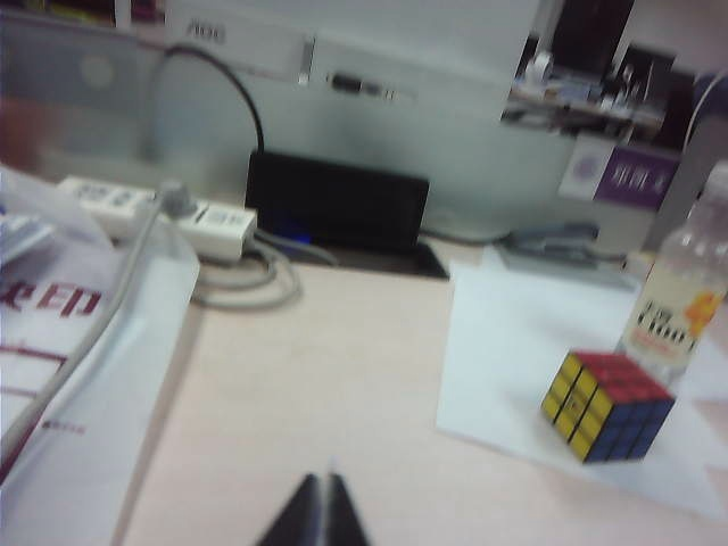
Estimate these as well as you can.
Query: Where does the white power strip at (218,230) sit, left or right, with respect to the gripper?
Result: left
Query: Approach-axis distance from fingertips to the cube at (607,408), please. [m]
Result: 0.206 meters
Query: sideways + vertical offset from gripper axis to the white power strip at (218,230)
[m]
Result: 0.146 meters to the left, 0.128 meters down
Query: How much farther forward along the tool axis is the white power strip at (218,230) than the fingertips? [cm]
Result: 39.6 centimeters
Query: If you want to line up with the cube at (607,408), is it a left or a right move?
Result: right
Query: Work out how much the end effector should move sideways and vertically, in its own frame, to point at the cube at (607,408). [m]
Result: 0.169 meters to the right, 0.176 meters down
